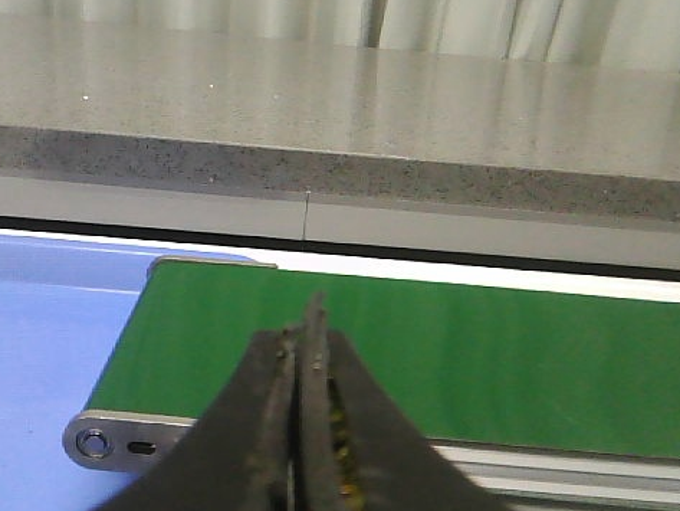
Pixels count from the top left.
**Question:** Distance between the surface at x=660, y=28 and the surface at x=488, y=357 please
Report lengths in centimetres. Digits only.
**Answer:** 98.0

**Question:** From the camera, how far is the surface at x=660, y=28 in centimetres? Digits only.
**Answer:** 115.0

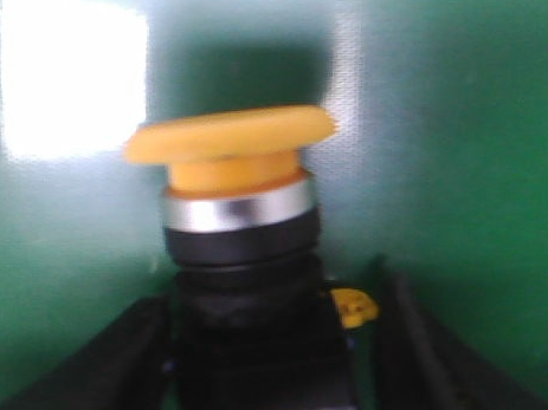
**Question:** Distance between the surface at x=55, y=312 and the surface at x=218, y=6 please
Report lengths in centimetres. Digits only.
**Answer:** 7.5

**Question:** From the camera, how far is the surface at x=115, y=92 in centimetres? Digits only.
**Answer:** 12.3

